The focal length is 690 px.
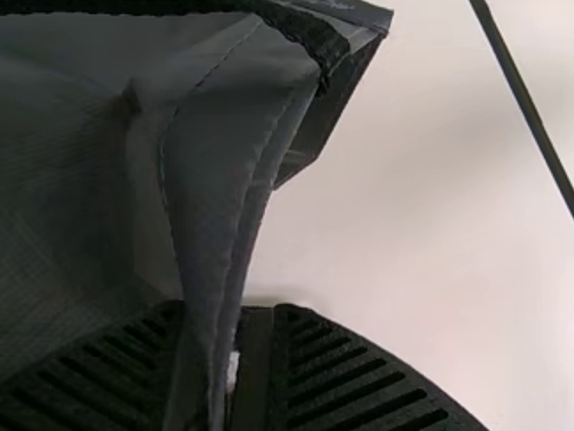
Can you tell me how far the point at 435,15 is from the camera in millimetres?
546

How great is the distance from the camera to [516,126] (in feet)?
1.818

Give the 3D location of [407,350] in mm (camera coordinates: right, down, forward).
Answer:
(77, 87, 439)

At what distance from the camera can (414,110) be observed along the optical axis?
0.504 m

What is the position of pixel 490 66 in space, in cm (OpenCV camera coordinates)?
(16.2, -11.8, 56.0)

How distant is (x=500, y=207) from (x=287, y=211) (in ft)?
0.607

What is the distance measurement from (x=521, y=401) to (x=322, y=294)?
0.567ft

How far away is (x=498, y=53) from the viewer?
574 mm

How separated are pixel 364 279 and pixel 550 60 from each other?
29.7 cm

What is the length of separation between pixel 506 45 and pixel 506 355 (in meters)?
0.260

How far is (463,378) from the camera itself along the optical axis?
455mm

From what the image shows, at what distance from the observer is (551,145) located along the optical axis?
1.878ft

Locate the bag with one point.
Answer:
(218, 202)

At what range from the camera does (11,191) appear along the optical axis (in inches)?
10.56

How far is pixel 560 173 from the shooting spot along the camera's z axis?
56.8cm
